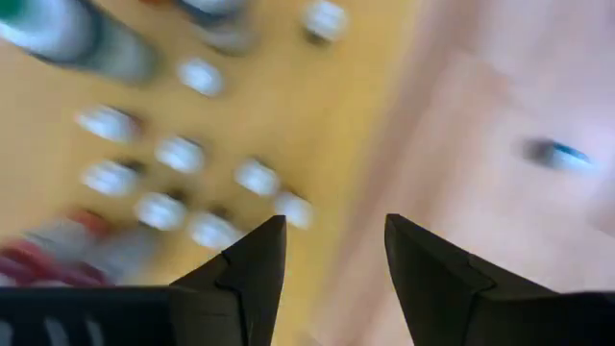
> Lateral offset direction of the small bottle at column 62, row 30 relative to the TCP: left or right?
Left.
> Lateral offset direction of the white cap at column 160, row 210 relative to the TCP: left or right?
Left.
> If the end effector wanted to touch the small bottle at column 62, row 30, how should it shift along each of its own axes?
Left: 10.4 cm, up: 6.8 cm, forward: 3.2 cm.
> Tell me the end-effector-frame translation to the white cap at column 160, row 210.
Left: 9.8 cm, down: 2.6 cm, forward: 6.7 cm.
